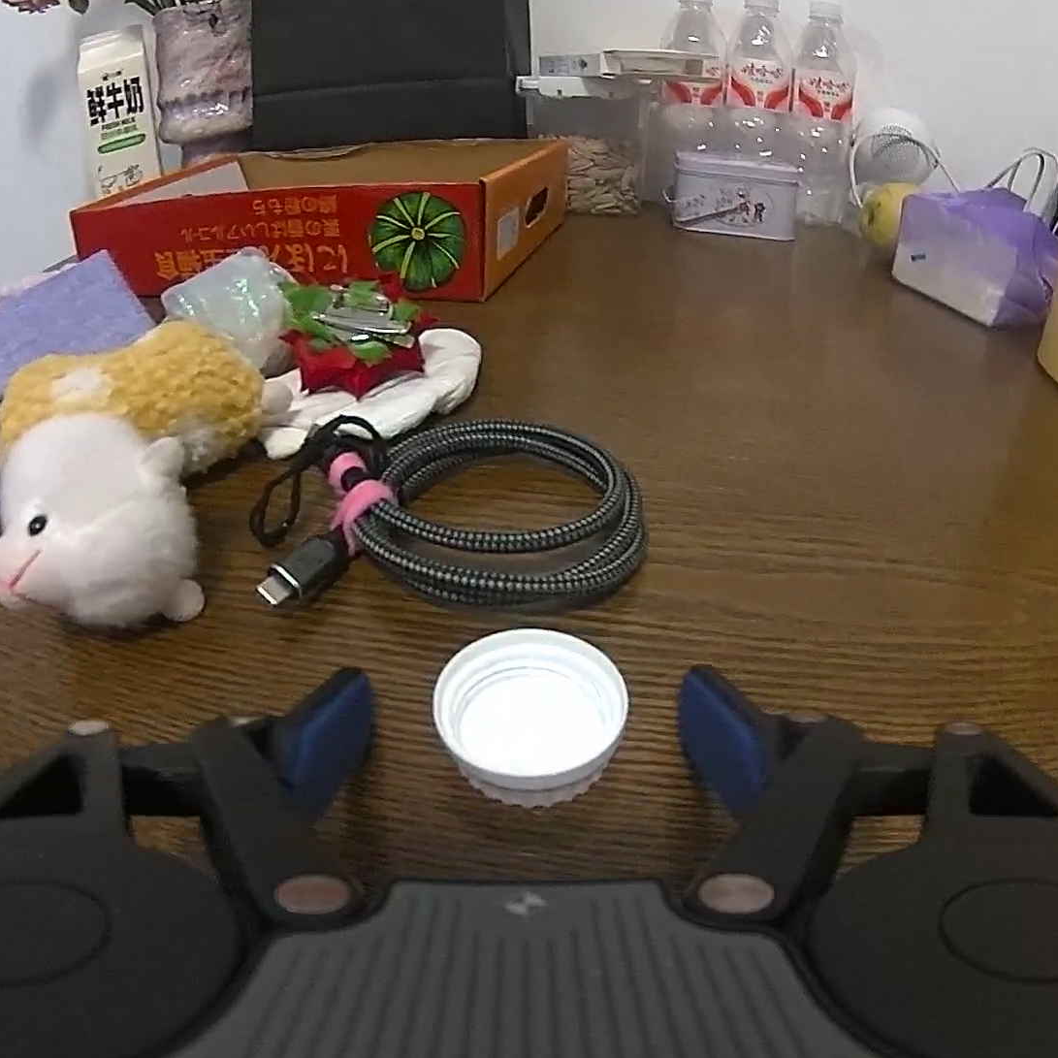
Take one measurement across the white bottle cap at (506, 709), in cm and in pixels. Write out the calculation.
True size ≈ 4.1 cm
Endpoints: (434, 688), (620, 742)
Apparent size = √((620 - 434)² + (742 - 688)²) = 194 px
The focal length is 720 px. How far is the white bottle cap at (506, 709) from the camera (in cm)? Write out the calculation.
Depth = focal length × true size / apparent size = 720 × 4.1 / 194 = 15.2 cm
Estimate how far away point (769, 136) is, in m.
0.568
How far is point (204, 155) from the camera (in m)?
0.610
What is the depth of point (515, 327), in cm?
36.6
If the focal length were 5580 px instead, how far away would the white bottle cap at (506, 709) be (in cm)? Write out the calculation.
Depth = focal length × true size / apparent size = 5580 × 4.1 / 194 = 117.9 cm
